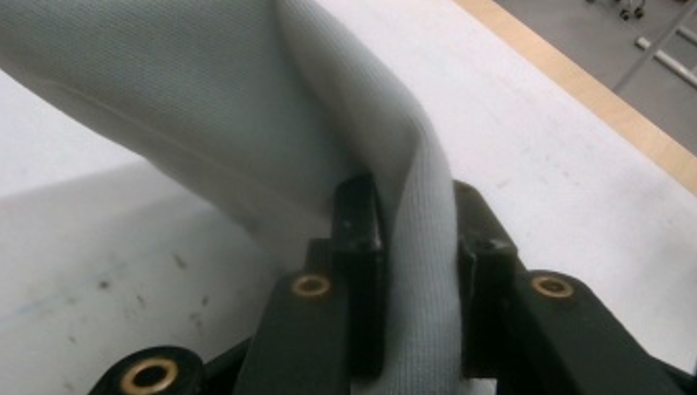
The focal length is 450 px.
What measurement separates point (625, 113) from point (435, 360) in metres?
0.518

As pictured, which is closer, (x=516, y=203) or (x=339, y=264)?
(x=339, y=264)

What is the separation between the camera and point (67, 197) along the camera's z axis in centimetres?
21.4

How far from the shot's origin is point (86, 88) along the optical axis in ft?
0.316

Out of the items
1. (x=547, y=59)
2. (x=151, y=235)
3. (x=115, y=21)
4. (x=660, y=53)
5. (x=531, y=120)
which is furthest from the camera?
(x=660, y=53)

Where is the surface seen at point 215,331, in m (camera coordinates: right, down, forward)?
(-0.057, 0.057, 0.195)

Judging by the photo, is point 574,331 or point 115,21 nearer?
point 574,331

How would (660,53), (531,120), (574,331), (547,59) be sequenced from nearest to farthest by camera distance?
(574,331)
(531,120)
(547,59)
(660,53)

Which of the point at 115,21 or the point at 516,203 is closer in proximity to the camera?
the point at 115,21

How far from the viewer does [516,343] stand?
0.069 metres

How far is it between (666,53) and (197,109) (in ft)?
10.752

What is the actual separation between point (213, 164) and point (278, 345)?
6.2cm

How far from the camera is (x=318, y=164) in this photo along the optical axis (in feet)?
0.344

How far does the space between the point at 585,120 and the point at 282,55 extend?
0.394 m

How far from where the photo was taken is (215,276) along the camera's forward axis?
211mm

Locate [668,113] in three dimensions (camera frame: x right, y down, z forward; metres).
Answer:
(1.523, -0.397, 2.110)

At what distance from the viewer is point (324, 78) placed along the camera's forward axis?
94mm

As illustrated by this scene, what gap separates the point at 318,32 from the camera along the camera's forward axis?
9.1 centimetres

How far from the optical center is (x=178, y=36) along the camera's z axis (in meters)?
0.093

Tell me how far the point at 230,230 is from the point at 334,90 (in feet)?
0.497

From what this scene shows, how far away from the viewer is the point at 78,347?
176 millimetres

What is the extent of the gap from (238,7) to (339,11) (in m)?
0.333

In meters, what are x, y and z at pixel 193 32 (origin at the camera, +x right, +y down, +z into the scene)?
(-0.032, -0.034, 0.093)
